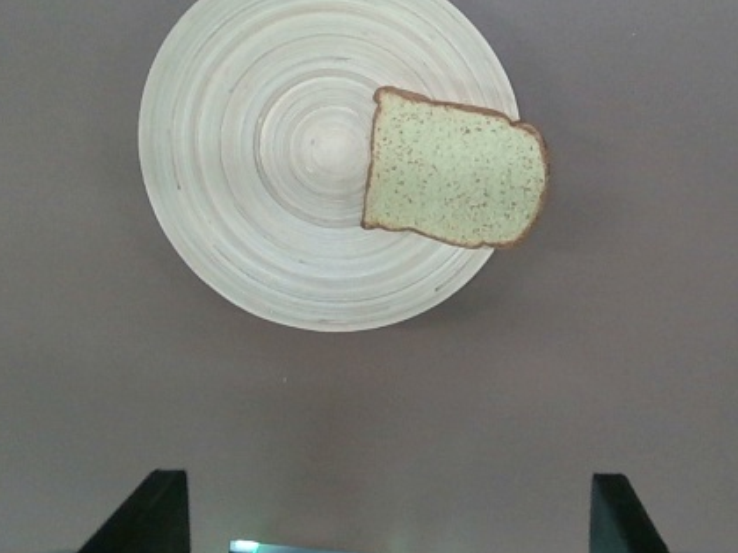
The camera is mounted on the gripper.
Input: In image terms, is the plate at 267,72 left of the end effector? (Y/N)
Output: Y
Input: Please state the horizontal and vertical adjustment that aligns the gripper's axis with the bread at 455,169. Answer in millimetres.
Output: right: 25 millimetres, then up: 76 millimetres
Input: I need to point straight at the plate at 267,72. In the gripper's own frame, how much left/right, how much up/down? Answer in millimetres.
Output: left: 123 millimetres, then up: 152 millimetres
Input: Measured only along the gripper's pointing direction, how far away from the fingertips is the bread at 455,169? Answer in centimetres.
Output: 37.3 centimetres
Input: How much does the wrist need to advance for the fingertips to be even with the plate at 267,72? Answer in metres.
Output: 0.385 metres
